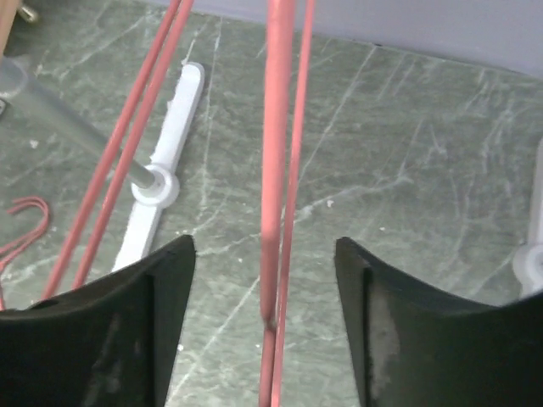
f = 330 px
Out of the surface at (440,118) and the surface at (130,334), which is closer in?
the surface at (130,334)

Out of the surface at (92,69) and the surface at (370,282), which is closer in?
the surface at (370,282)

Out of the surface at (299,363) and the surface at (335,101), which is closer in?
the surface at (299,363)

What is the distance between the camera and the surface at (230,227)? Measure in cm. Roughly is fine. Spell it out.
forty-five centimetres

